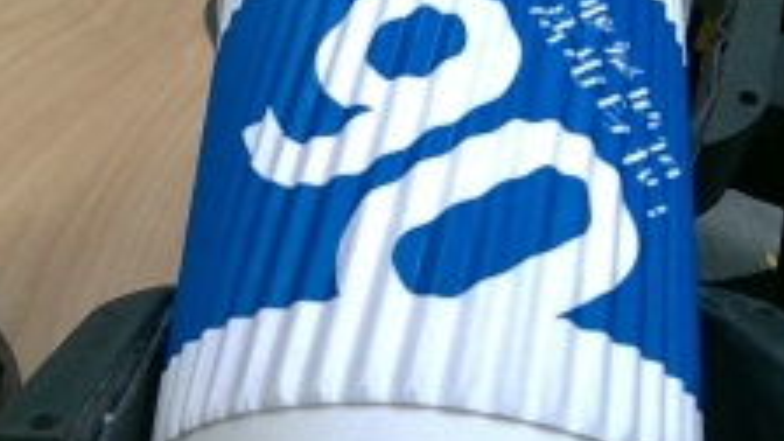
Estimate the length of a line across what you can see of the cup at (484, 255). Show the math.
Physical span ≈ 4.9 cm
Edge pixels: (187, 255), (694, 255)
Span in pixels = 694 - 187 = 507 px
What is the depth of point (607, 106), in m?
0.070
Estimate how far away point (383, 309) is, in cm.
6.2
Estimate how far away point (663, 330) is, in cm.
6.7
